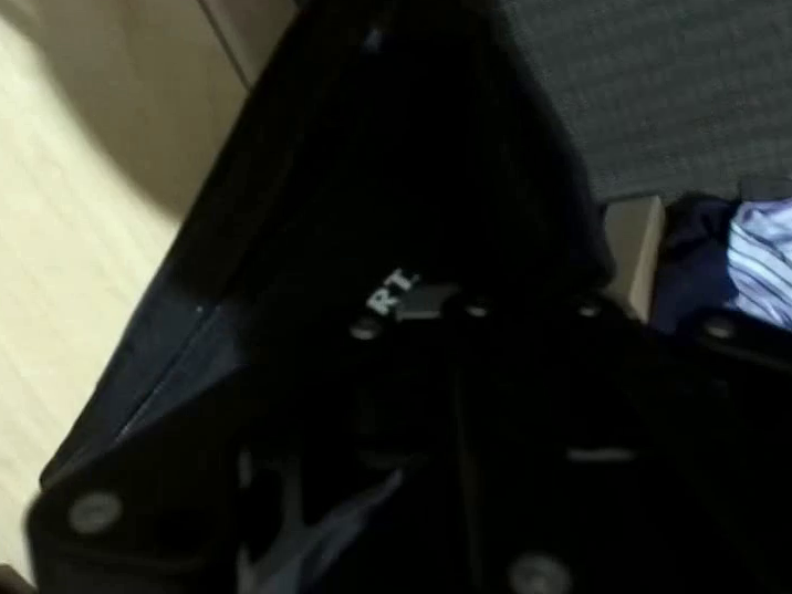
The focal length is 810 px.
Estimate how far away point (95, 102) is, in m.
0.193
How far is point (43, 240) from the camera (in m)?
0.231
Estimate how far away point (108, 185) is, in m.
0.206
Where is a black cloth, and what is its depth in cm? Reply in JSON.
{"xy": [696, 288], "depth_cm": 88.3}
